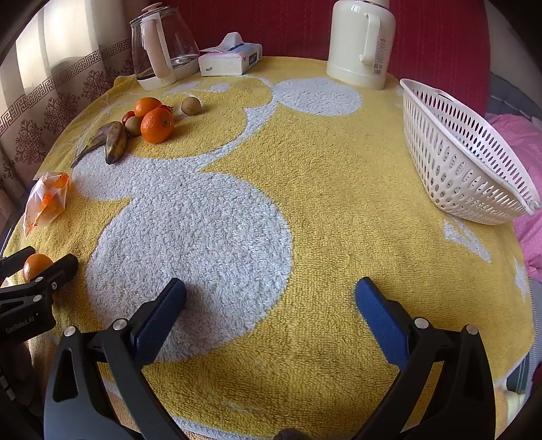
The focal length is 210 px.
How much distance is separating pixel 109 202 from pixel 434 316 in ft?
0.881

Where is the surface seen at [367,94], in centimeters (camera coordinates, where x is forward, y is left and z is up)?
(26.5, -16.1, 20.6)

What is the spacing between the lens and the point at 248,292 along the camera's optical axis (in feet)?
0.354

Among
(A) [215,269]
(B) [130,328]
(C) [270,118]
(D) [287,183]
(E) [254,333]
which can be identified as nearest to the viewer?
(B) [130,328]

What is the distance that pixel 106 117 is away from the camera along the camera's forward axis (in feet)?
0.829

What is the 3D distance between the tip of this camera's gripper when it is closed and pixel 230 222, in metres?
0.045

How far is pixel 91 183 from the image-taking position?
0.547ft

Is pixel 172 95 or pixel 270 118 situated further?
pixel 172 95

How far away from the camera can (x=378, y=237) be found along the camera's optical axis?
0.124 m

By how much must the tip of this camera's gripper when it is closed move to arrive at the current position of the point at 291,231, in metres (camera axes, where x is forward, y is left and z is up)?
(0.000, -0.013, 0.031)

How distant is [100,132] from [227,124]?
0.188 m

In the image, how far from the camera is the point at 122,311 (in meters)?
0.096

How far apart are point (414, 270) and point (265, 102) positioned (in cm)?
24.5

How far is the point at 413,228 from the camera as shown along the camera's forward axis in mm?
127

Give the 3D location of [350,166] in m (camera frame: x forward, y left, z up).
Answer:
(0.164, -0.070, 0.047)

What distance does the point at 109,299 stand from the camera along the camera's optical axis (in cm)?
10.0

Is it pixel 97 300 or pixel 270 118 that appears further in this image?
pixel 270 118

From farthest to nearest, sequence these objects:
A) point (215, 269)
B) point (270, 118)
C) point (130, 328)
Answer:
1. point (270, 118)
2. point (215, 269)
3. point (130, 328)

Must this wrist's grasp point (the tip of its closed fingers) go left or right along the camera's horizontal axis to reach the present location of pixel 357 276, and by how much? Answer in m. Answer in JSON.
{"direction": "right", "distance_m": 0.051}

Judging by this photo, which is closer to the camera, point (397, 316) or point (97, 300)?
point (397, 316)

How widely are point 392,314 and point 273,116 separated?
21.8 centimetres

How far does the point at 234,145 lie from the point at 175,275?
0.126m

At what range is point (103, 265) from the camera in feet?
0.376

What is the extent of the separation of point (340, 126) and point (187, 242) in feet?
0.631

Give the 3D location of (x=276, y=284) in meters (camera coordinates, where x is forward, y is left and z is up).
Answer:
(0.110, -0.004, -0.034)

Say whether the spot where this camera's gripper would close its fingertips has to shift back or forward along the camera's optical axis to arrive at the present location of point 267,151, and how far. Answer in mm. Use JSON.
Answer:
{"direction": "forward", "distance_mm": 46}

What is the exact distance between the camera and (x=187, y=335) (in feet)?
0.302
